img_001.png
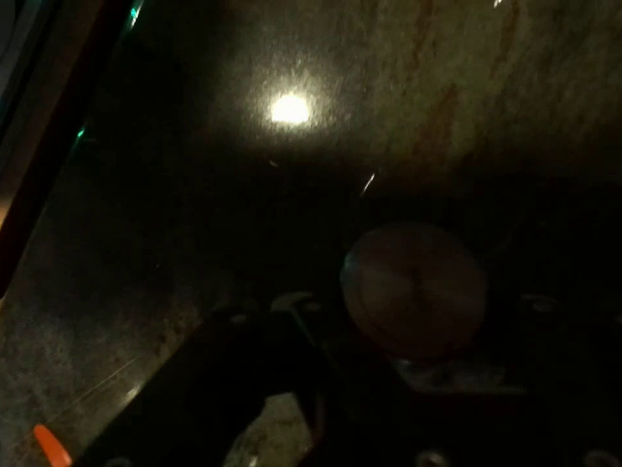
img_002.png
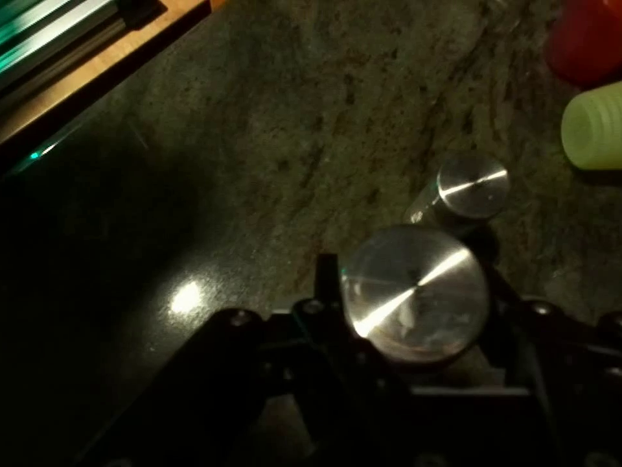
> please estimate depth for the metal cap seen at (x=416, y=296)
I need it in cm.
14.0
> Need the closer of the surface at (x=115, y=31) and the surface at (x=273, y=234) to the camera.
surface at (x=273, y=234)
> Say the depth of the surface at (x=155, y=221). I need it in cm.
35.0
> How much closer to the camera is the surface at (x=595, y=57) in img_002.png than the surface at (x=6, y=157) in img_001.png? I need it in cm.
6.0
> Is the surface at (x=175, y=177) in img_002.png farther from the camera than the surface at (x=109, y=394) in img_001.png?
no
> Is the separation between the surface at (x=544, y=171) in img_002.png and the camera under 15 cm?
no
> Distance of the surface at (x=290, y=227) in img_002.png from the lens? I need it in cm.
35.6
